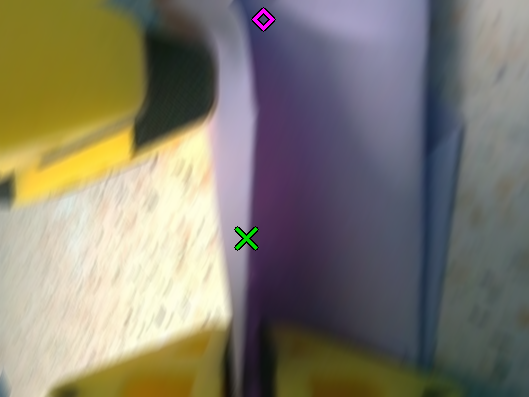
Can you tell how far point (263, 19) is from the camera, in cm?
~8.3 cm
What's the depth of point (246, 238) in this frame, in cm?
~9.1 cm
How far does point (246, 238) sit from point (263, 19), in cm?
~4.3 cm
